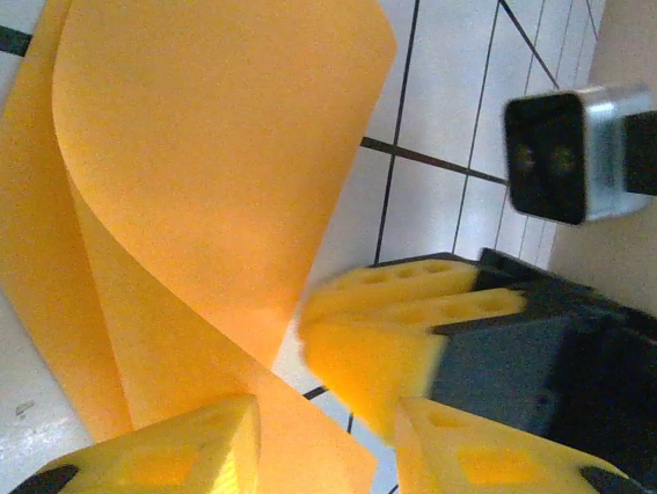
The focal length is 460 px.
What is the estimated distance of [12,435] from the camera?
0.089m

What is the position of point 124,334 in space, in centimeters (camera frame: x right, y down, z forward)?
(-4.2, 1.8, 9.2)

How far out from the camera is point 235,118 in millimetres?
121

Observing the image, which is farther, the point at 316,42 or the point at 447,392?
the point at 316,42

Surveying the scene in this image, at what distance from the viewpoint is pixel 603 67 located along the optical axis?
2.036 ft

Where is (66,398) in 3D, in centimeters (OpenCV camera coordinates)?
(-5.7, 3.3, 9.7)

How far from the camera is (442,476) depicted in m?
0.061

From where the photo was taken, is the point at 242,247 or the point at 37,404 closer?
the point at 37,404

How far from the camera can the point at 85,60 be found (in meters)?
0.087

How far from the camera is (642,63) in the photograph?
0.602m

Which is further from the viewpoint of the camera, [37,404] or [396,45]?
[396,45]

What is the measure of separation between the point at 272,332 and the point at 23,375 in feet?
0.250

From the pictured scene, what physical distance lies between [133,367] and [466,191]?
0.769ft

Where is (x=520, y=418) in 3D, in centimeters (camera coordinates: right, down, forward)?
(5.2, 4.7, 12.5)

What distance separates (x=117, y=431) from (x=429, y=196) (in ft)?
0.590

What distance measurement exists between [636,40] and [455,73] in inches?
21.02

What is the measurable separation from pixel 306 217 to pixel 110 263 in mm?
72

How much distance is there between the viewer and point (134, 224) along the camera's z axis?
102 millimetres

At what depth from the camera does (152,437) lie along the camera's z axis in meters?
0.071

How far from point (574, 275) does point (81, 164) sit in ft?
0.521

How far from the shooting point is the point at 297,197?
0.149 m

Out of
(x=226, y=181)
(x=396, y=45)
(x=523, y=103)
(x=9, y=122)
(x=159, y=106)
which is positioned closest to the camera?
(x=9, y=122)

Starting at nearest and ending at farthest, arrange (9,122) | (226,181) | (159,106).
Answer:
(9,122) → (159,106) → (226,181)
